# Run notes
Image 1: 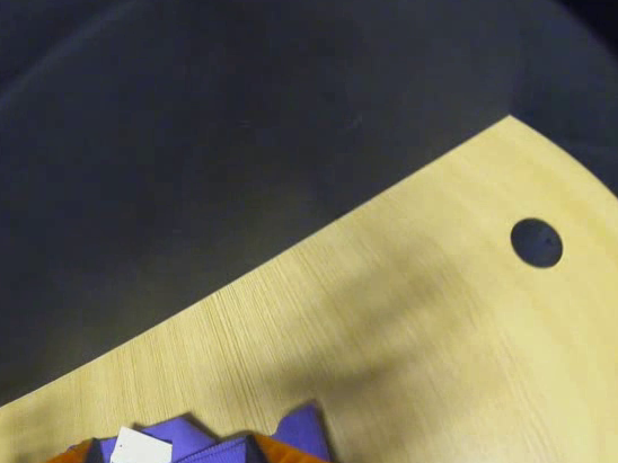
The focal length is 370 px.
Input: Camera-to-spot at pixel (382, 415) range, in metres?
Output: By my estimate, the spot at pixel (382, 415) is 0.253 metres from the camera.
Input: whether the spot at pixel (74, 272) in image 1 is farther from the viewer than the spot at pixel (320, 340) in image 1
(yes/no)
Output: No
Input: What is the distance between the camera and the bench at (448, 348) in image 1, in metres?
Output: The bench at (448, 348) in image 1 lies at roughly 0.276 metres from the camera.
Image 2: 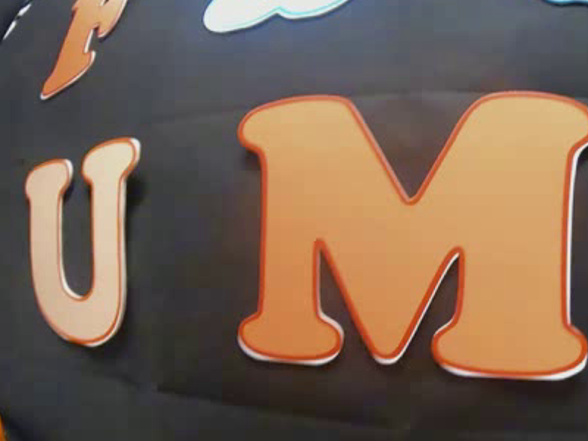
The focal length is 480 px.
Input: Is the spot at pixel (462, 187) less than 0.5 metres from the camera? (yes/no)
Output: Yes
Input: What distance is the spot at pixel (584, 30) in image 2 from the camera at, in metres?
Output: Seen from the camera, the spot at pixel (584, 30) in image 2 lies at a depth of 0.389 metres.
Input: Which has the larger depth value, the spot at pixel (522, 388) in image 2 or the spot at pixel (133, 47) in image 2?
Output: Comparing how far the spot at pixel (522, 388) in image 2 and the spot at pixel (133, 47) in image 2 are from the camera, the farther is the spot at pixel (133, 47) in image 2.
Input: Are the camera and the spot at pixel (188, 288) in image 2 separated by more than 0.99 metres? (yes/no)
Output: No
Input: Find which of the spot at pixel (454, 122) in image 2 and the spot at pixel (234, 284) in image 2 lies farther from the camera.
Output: In terms of distance to the camera, between the spot at pixel (454, 122) in image 2 and the spot at pixel (234, 284) in image 2 the larger belongs to the spot at pixel (234, 284) in image 2.
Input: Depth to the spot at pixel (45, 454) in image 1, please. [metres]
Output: The range from the camera to the spot at pixel (45, 454) in image 1 is 0.271 metres.
